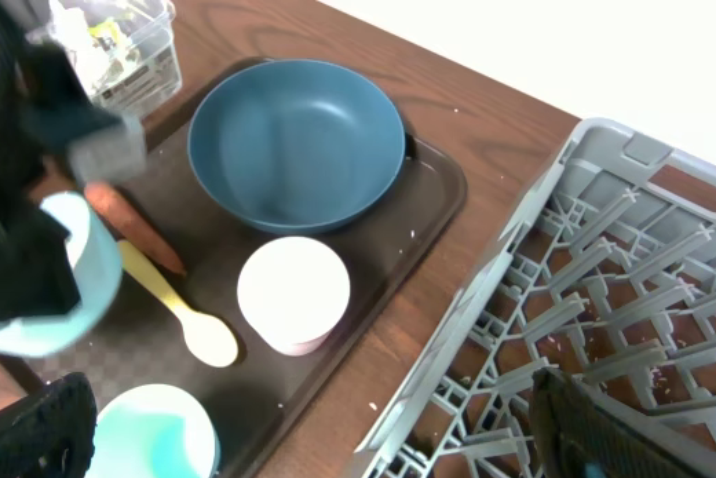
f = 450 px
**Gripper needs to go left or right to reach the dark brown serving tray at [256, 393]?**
Left

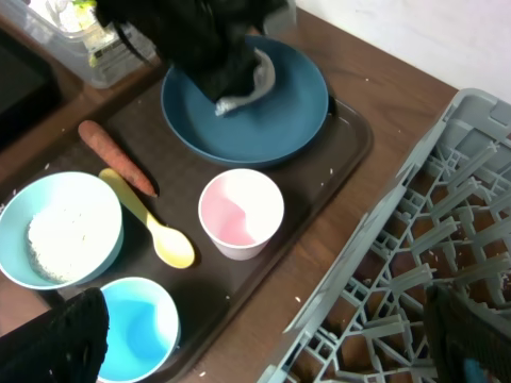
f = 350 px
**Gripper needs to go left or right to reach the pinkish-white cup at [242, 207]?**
Left

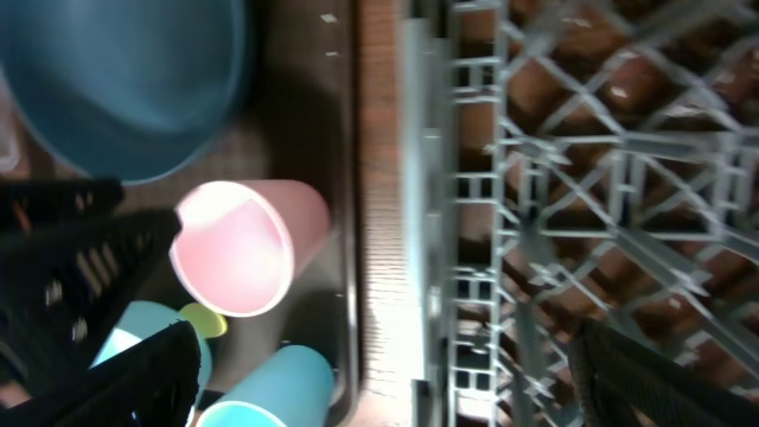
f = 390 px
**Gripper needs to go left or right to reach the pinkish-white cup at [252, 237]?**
Left

